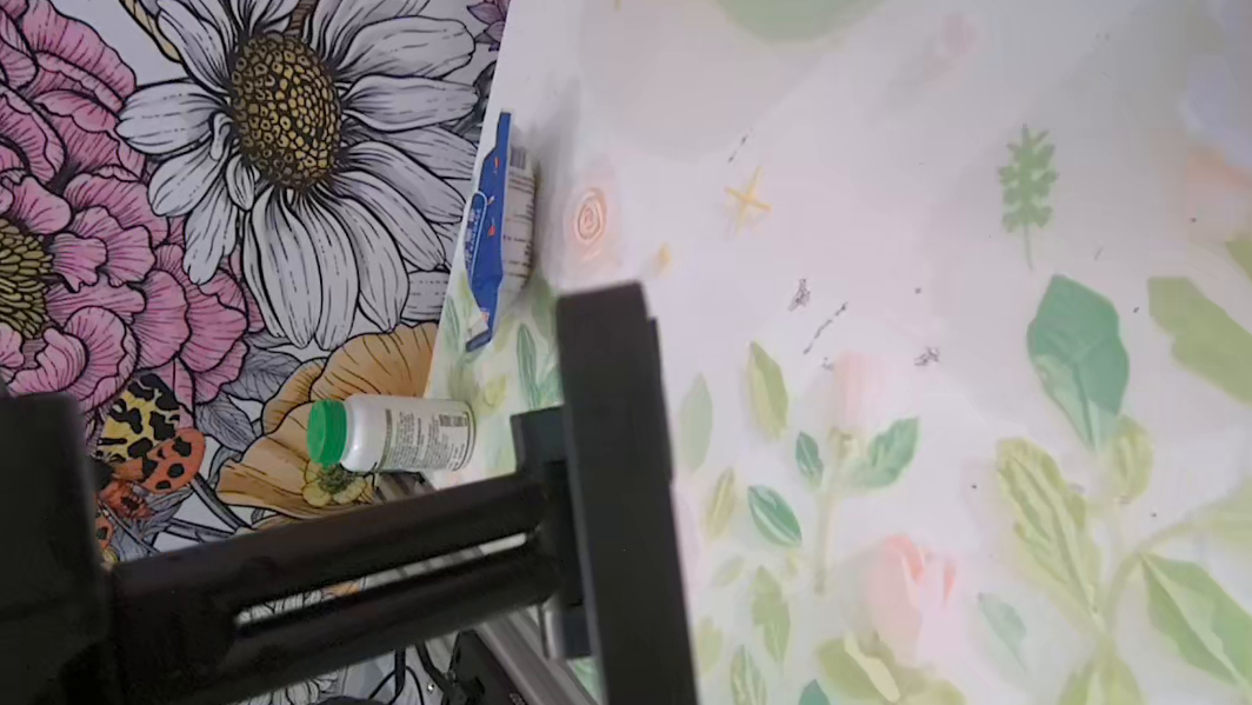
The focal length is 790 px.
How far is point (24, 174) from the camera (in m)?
0.511
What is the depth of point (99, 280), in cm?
55.2
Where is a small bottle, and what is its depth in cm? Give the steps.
Position in the image: (372, 432)
Opposite edges: (308, 433), (475, 433)
Apparent size = 475 - 308 = 167 px
Real size ≈ 11.0 cm
Distance = focal length * real size / apparent size = 790 * 11.0 / 167 = 52.0 cm
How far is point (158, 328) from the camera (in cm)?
58.1
